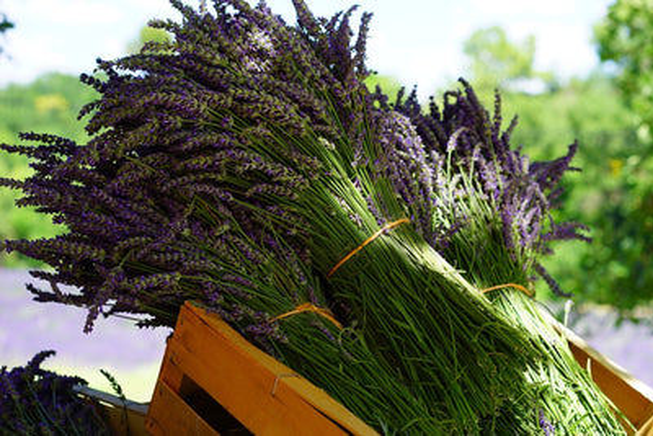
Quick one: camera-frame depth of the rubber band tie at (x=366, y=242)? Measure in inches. 37.7
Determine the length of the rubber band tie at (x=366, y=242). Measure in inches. 3.5
